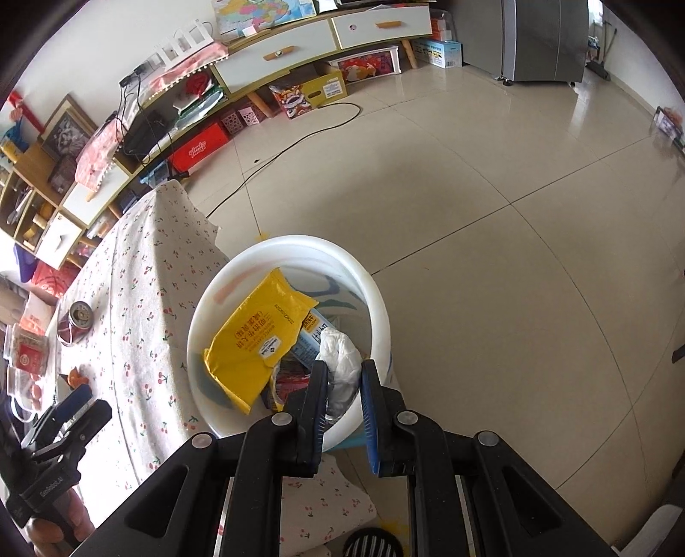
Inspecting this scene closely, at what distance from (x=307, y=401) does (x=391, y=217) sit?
559 millimetres

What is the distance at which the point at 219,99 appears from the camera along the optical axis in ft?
2.282

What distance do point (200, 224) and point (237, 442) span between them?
540 mm

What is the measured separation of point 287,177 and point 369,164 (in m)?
0.251

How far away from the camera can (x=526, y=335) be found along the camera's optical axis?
42.2 cm

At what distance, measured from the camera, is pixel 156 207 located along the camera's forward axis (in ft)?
1.073

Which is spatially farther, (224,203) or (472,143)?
(224,203)

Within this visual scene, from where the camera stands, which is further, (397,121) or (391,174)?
(397,121)

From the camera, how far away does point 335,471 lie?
1.001 ft

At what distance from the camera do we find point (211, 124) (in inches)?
33.34

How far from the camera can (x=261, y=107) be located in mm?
862

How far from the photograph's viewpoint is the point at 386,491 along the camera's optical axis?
385mm

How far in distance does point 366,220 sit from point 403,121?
455mm

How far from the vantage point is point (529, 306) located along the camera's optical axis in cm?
43.8

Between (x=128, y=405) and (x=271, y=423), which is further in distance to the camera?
(x=128, y=405)

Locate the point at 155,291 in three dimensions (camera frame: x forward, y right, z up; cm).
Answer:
(24.6, -21.6, 1.1)

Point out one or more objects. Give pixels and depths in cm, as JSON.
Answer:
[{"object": "bin", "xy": [377, 300], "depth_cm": 18.1}]

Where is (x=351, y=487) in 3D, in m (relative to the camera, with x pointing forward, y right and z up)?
(0.297, 0.009, -0.254)
